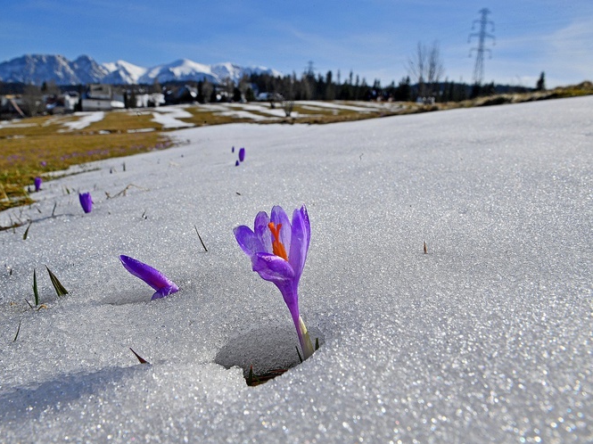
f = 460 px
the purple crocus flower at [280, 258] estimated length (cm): 10
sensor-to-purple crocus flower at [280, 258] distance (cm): 30
